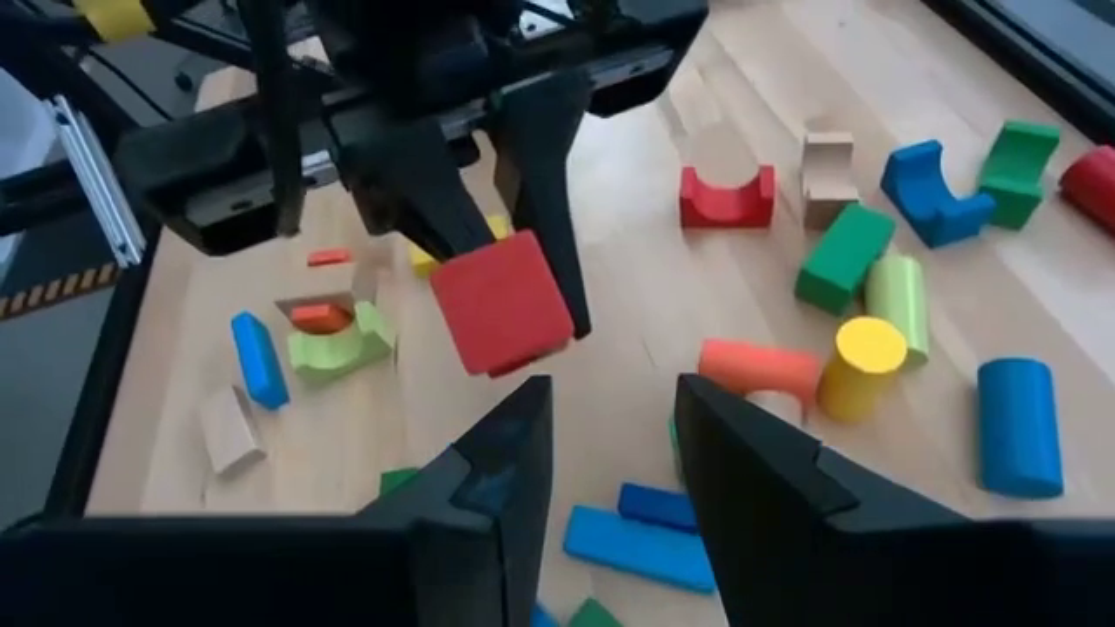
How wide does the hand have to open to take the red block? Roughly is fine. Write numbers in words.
three centimetres
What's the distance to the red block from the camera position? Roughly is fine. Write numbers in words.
fifteen centimetres
